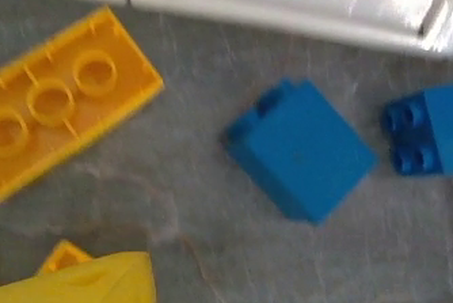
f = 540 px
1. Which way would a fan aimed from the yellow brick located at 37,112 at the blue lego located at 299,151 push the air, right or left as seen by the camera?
right
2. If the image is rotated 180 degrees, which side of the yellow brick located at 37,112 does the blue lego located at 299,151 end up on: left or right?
left
